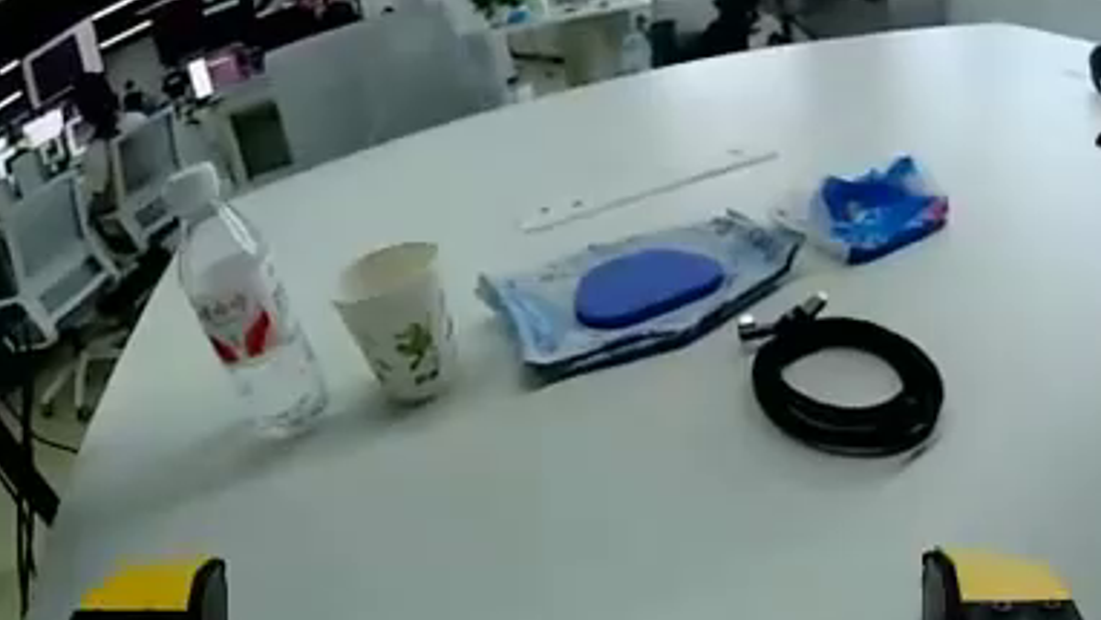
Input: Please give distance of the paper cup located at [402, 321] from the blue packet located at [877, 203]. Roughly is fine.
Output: Straight line: 38 cm.
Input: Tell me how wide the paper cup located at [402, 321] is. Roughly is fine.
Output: Approximately 6 cm.
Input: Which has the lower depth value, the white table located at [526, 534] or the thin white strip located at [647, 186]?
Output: Looks like the white table.
